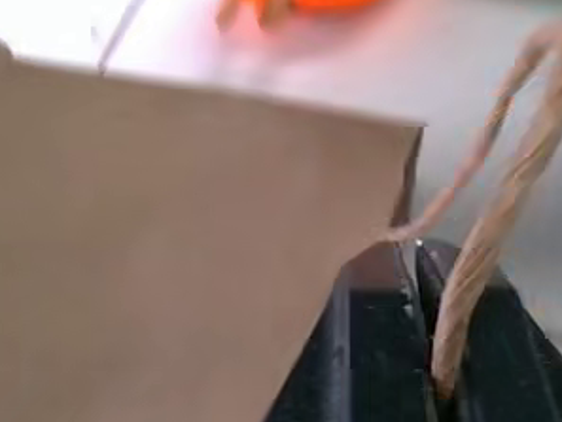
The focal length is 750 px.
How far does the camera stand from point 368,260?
0.077m

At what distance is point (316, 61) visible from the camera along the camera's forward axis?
315 mm

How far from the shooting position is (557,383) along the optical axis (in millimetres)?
63

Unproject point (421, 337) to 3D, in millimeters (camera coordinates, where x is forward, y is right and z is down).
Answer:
(66, 13, 11)

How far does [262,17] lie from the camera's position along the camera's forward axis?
0.322 meters

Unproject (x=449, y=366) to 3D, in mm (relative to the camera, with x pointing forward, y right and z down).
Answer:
(64, 15, 13)

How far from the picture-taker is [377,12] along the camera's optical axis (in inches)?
12.83

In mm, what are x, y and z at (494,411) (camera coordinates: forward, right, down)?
(59, 17, 16)

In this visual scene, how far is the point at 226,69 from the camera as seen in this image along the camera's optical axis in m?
0.330

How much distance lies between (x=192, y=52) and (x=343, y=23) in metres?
0.071

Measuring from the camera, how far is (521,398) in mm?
60

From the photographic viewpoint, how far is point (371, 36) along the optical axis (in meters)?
0.315

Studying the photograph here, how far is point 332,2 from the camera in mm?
312
